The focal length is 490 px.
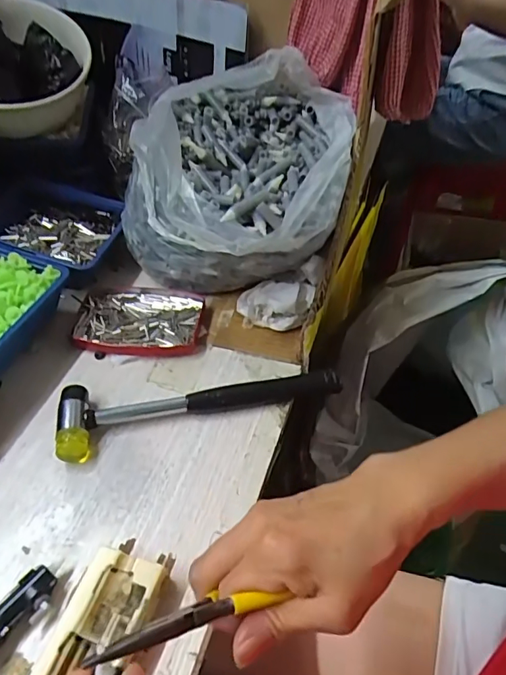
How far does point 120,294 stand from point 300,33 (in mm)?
340

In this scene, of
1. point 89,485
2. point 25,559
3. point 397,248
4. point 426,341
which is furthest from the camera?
point 397,248

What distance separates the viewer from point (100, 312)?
1.602 ft

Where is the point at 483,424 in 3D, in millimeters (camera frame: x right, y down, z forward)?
(145, 54, 306)

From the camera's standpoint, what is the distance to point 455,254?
3.880ft

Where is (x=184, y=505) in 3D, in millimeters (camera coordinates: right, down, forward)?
(-49, 122, 355)

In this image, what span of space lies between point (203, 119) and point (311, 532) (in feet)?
1.408

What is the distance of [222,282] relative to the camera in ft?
1.620

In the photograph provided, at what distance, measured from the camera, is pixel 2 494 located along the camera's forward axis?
1.182 ft

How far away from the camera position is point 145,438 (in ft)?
1.291

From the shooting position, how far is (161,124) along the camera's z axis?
0.457m

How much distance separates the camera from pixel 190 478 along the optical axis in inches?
14.50

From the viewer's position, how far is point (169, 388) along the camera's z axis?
43.0 cm

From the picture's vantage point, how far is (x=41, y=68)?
51.7 centimetres

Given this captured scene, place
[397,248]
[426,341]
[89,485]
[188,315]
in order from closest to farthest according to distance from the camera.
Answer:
[89,485] < [188,315] < [426,341] < [397,248]

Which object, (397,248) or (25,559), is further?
(397,248)

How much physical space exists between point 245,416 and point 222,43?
0.429 meters

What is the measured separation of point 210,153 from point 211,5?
0.176m

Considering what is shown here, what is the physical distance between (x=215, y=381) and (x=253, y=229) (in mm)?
135

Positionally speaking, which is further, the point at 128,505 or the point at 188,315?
the point at 188,315

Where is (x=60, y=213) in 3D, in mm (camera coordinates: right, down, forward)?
(-219, -141, 557)

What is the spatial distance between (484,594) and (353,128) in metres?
0.425

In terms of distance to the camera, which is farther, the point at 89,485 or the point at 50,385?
the point at 50,385
